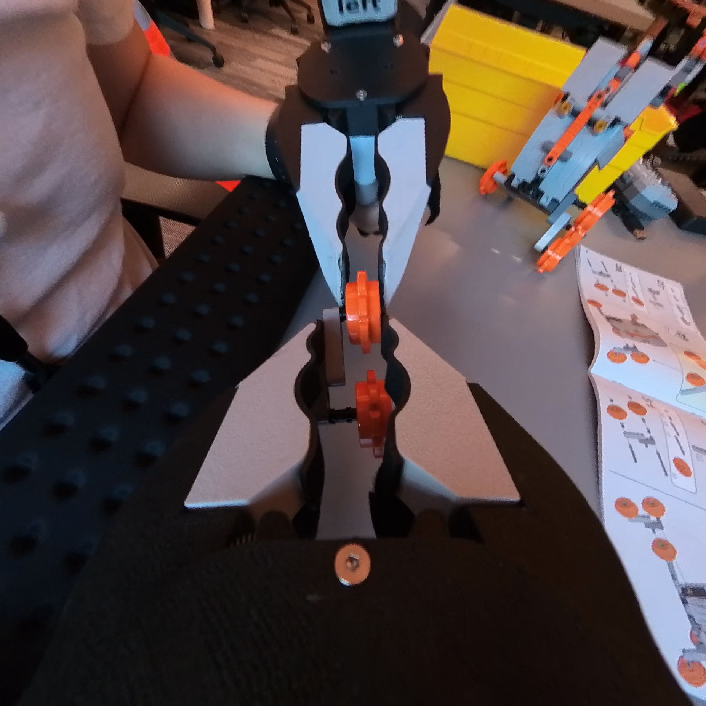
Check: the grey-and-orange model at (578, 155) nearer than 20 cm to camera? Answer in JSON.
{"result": false}

